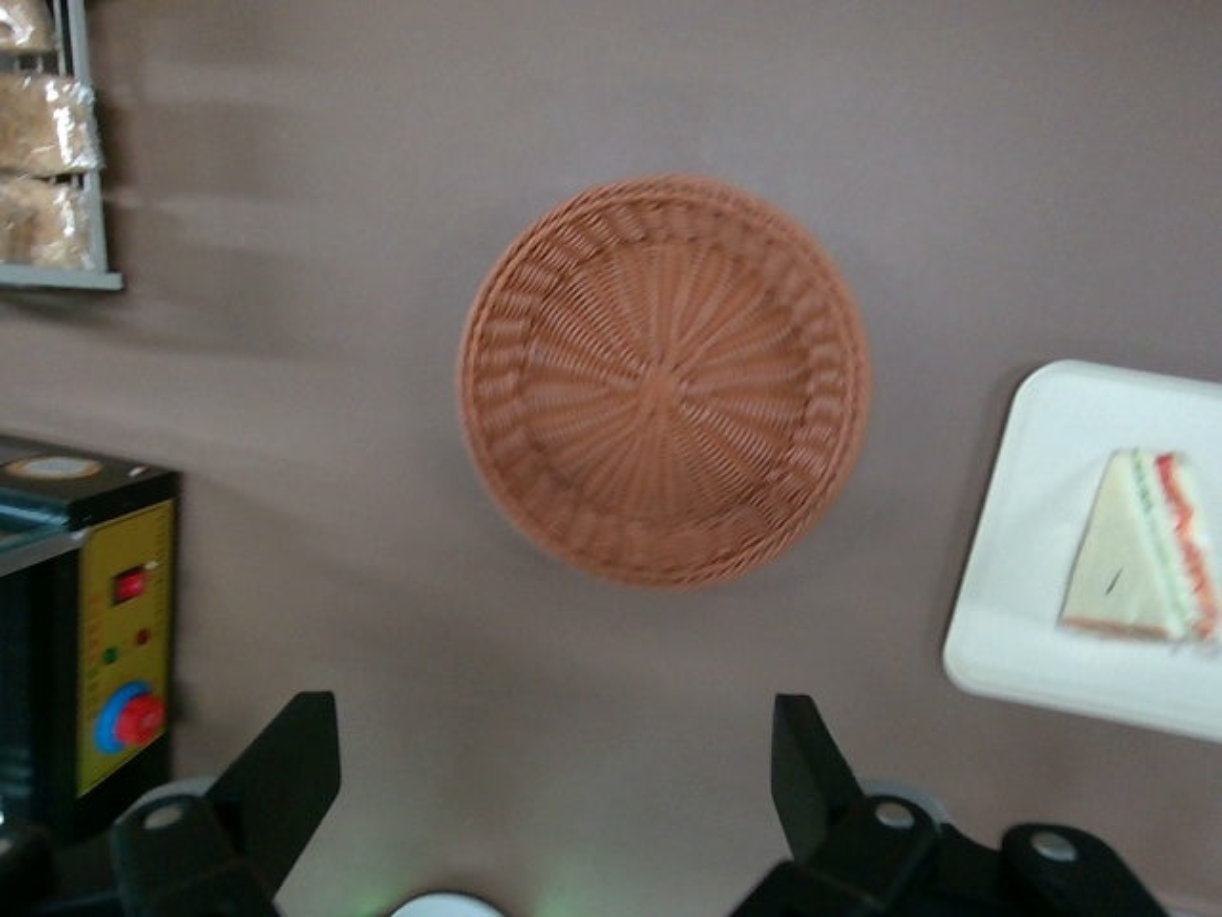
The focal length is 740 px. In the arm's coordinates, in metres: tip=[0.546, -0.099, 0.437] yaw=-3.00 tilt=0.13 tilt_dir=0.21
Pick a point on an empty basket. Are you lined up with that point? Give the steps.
Empty basket: at (663, 379)
Spot straight below the gripper: (667, 441)
Offset right in the picture: about -0.003 m
Offset up in the picture: about 0.048 m
Picture right, in the arm's axes = (cos(yaw), sin(yaw)) = (cos(-3.00), sin(-3.00)) = (-0.990, -0.141)
Picture up, in the arm's axes = (-sin(yaw), cos(yaw)) = (0.141, -0.990)
Move = offset right * picture right + offset up * picture up = -0.003 * (-0.990, -0.141) + 0.048 * (0.141, -0.990) = (0.010, -0.047) m
Goal = tip + move = (0.546, -0.099) + (0.010, -0.047) = (0.556, -0.146) m
Distance to move = sqrt(0.010^2 + (-0.047)^2) = 0.048 m
Lined up (within 0.02 m)? 0.048 >= 0.02, so no
